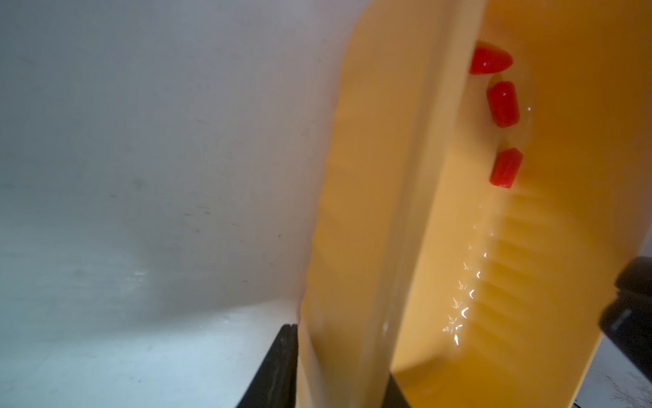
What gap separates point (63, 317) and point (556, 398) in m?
0.249

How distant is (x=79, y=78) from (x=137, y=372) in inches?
3.85

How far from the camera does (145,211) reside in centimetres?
7.9

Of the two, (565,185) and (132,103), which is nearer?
(132,103)

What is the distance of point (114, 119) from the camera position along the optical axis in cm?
7.0

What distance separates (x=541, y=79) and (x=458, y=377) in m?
0.190

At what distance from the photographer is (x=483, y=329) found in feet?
0.553

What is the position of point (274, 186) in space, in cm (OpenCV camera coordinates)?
(-2.1, -0.7, 9.6)

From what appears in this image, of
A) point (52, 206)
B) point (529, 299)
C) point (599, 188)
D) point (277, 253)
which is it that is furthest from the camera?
point (529, 299)

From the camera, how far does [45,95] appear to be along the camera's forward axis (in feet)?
0.204

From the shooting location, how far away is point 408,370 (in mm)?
161

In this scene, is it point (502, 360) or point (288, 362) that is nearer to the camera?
point (288, 362)

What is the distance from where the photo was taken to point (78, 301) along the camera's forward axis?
3.07 inches

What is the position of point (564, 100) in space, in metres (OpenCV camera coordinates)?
(0.130, -0.053, 0.129)

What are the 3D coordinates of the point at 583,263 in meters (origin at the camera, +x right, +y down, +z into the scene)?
(0.151, 0.032, 0.139)

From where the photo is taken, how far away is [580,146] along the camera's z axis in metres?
0.132

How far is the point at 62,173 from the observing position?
0.068 metres

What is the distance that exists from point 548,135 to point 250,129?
0.556 ft

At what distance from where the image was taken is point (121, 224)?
0.254 ft

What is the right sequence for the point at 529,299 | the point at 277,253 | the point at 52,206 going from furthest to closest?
the point at 529,299
the point at 277,253
the point at 52,206

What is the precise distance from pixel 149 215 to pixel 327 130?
71 mm

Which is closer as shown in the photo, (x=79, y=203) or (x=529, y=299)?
(x=79, y=203)
